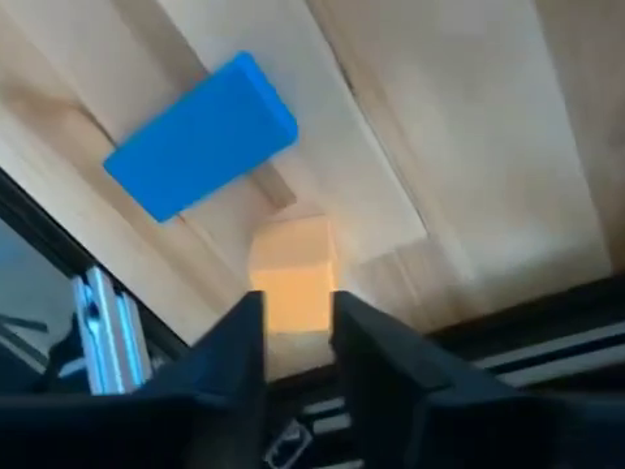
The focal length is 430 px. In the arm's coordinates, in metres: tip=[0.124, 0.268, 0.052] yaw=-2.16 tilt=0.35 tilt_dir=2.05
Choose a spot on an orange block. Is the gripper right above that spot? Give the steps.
Orange block: pixel (294, 274)
Going straight down, the gripper lands at: (319, 189)
Gap right in the image ≈ -0.004 m
Gap up in the image ≈ -0.011 m
Image right, in the arm's axes = (cos(yaw), sin(yaw)) = (cos(-2.16), sin(-2.16)) = (-0.556, -0.831)
Image up, in the arm's axes = (-sin(yaw), cos(yaw)) = (0.831, -0.556)
Move = gap right * image right + gap up * image up = -0.004 * (-0.556, -0.831) + (-0.011) * (0.831, -0.556) = (-0.007, 0.009) m
New position = tip + move = (0.124, 0.268) + (-0.007, 0.009) = (0.117, 0.277) m
Distance to move = sqrt((-0.007)^2 + 0.009^2) = 0.011 m
Lined up (within 0.02 m)? 0.011 < 0.02, so yes
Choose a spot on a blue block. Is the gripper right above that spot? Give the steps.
Blue block: pixel (227, 125)
Going straight down, the gripper lands at: (319, 189)
Gap right in the image ≈ -0.030 m
Gap up in the image ≈ 0.028 m
Image right, in the arm's axes = (cos(yaw), sin(yaw)) = (cos(-2.16), sin(-2.16)) = (-0.556, -0.831)
Image up, in the arm's axes = (-sin(yaw), cos(yaw)) = (0.831, -0.556)
Move = gap right * image right + gap up * image up = -0.030 * (-0.556, -0.831) + 0.028 * (0.831, -0.556) = (0.040, 0.009) m
New position = tip + move = (0.124, 0.268) + (0.040, 0.009) = (0.164, 0.277) m
Distance to move = sqrt(0.040^2 + 0.009^2) = 0.041 m
Lined up (within 0.02 m)? 0.041 >= 0.02, so no
